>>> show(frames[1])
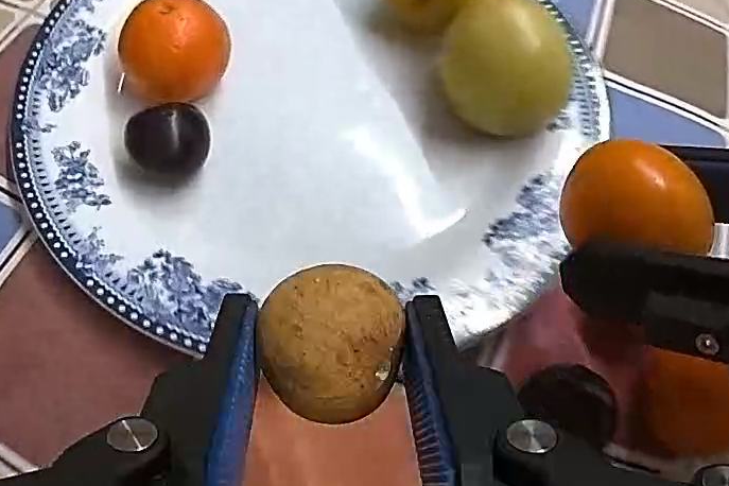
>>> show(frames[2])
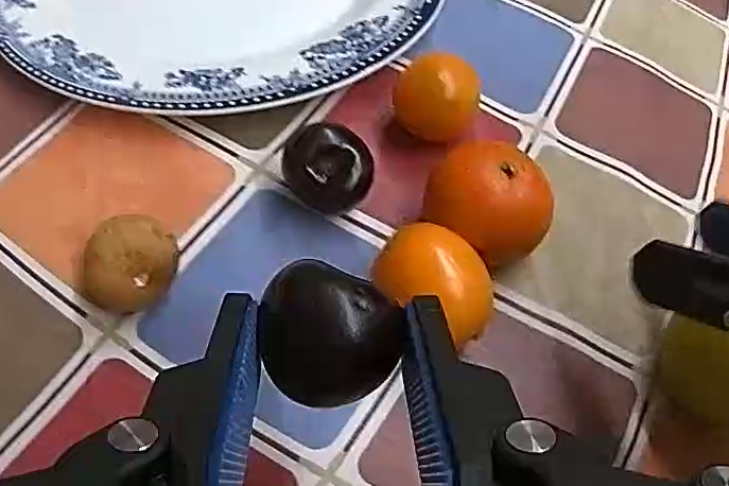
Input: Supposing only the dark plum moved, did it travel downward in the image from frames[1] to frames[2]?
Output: Yes.
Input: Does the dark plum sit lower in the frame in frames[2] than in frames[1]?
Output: Yes.
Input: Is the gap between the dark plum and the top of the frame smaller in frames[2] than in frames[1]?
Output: No.
